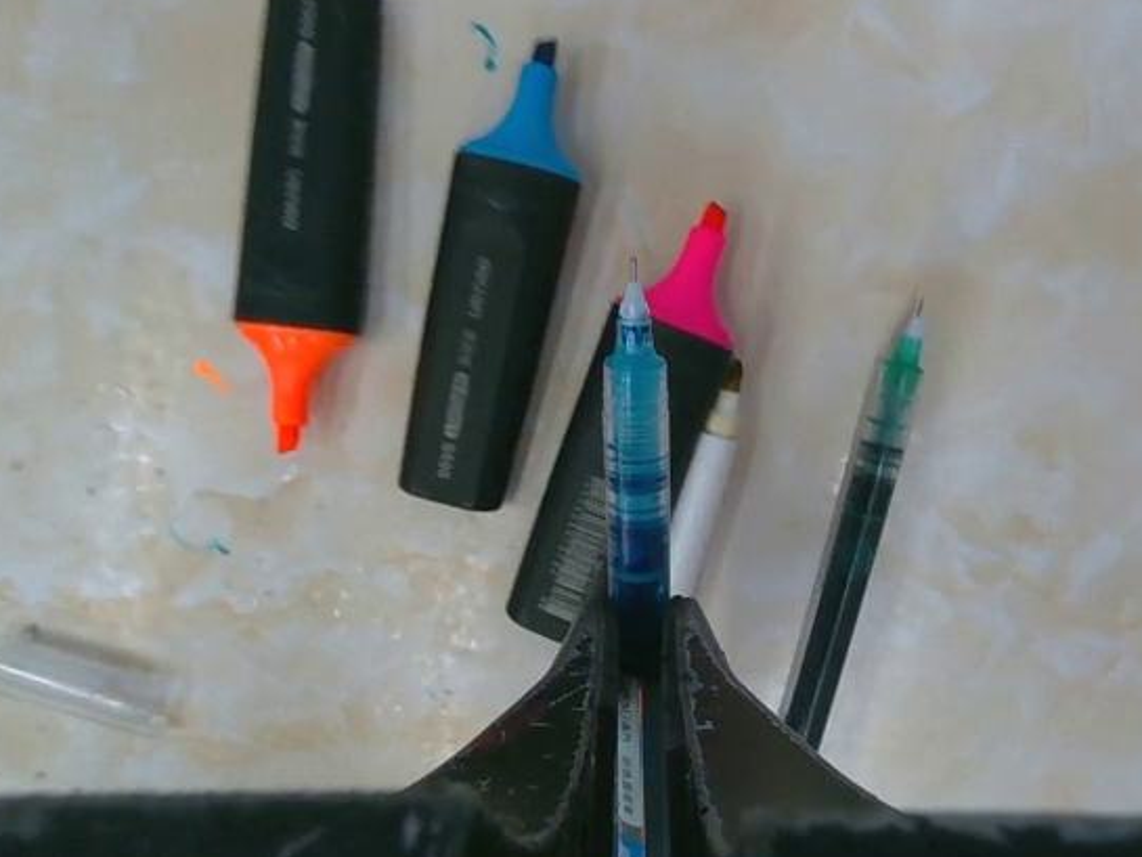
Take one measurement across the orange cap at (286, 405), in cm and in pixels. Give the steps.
Real span ≈ 2.8 cm
Edges: (281, 452), (296, 327)
Span in the image = √((296 - 281)² + (452 - 327)²) = 126 px
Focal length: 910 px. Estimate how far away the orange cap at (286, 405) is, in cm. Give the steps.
Depth = focal length · real span / span in the image = 910 · 2.8 / 126 = 20.2 cm
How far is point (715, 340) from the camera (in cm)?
18.9
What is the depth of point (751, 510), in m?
0.206
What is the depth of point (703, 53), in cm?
19.5
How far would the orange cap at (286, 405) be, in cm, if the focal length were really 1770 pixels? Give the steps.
Depth = focal length · real span / span in the image = 1770 · 2.8 / 126 = 39.3 cm
